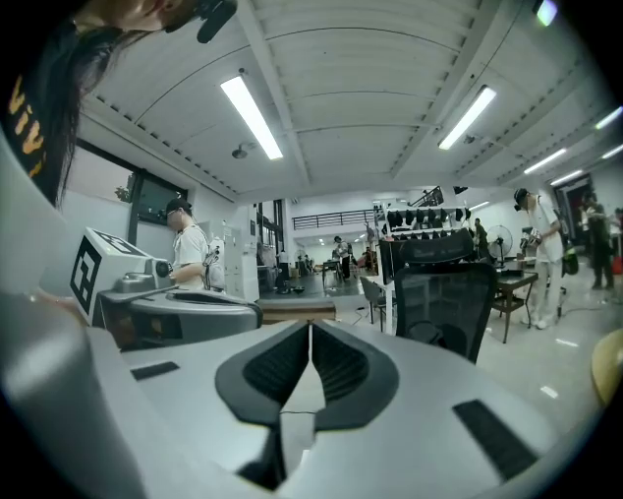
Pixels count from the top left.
The camera is separated from the chair at (x=443, y=296) by 0.56 m.
The camera is separated from pixel (x=372, y=280) by 1.93 m.
The camera is separated from pixel (x=436, y=281) by 0.61 m.
